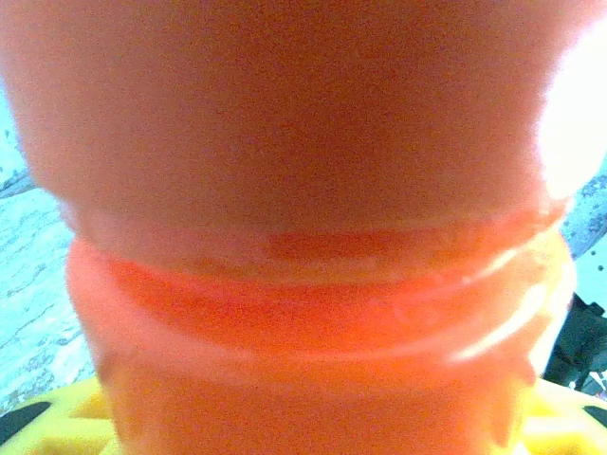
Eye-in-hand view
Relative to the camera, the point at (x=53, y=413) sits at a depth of 0.060 m.
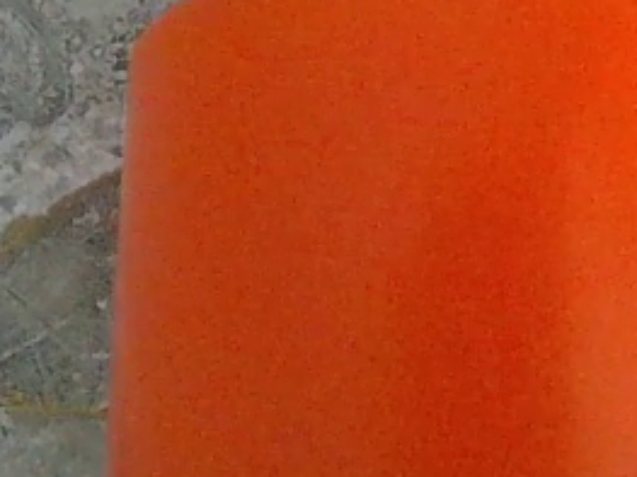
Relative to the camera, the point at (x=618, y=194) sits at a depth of 0.056 m.
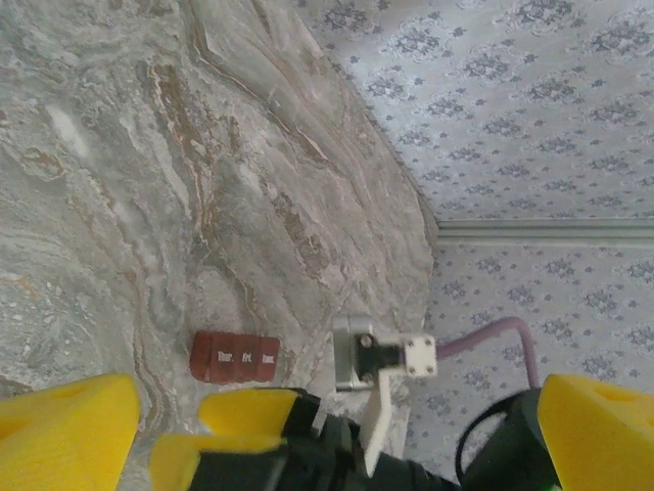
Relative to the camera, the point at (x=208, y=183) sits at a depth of 0.333 m.
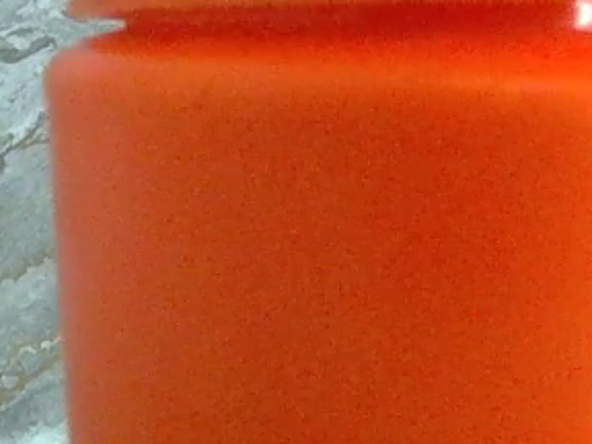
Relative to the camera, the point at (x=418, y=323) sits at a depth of 0.044 m.
